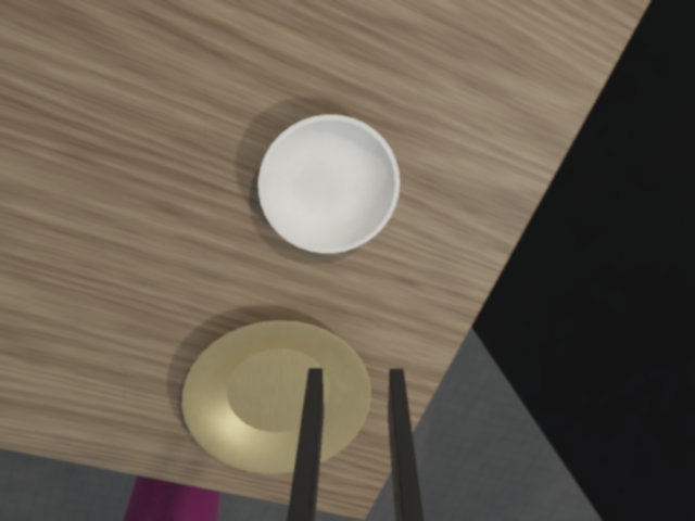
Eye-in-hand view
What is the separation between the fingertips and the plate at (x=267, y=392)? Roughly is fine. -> 29 centimetres
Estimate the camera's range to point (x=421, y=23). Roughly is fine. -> 33 centimetres
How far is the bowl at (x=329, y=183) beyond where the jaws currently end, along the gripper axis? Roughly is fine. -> 23 centimetres
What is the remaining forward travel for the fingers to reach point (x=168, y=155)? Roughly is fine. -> 22 centimetres
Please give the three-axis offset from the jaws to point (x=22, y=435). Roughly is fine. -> left 26 centimetres, down 20 centimetres, forward 20 centimetres
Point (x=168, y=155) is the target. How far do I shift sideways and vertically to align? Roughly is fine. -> left 12 centimetres, up 2 centimetres
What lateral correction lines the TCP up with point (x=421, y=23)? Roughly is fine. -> right 4 centimetres
